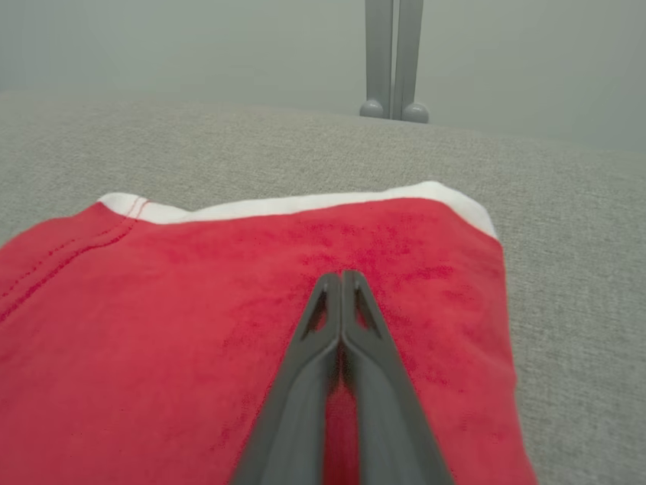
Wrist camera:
> What's the camera-distance offset of the spot at (560, 281) beyond the spot at (623, 426)? Reply in plain English.
My estimate is 43 millimetres.
> Distance from camera to the spot at (243, 70): does it exceed 1200 millimetres? Yes or no?
No.
> Looking at this photo, what's the depth of the metal post seen at (379, 48)? Reply in plain English.
About 543 millimetres.
> How far does the camera sit from the spot at (387, 139)? Reply in plain English.
I'd say 265 millimetres.
> Who is nearer to the camera, the spot at (16, 37) or the spot at (517, 239)? Reply in plain English.
Pretty sure it's the spot at (517, 239).
> depth from camera for the spot at (290, 167)
Reply in plain English.
I'd estimate 240 millimetres.
